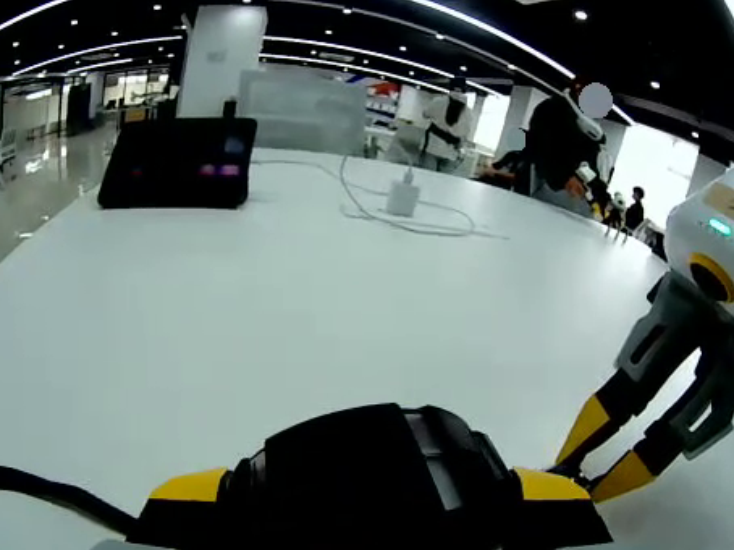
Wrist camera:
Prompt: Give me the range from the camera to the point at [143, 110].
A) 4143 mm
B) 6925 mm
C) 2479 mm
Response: A

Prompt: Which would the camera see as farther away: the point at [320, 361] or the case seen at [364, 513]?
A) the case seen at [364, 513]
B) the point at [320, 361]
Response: B

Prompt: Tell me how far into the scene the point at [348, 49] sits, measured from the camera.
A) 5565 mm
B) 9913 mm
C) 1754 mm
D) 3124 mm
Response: A

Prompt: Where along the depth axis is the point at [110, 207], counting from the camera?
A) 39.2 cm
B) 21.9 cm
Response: A

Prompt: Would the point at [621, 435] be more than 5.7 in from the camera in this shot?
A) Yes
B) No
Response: A

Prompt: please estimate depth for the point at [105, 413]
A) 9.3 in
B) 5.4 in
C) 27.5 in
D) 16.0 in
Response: B

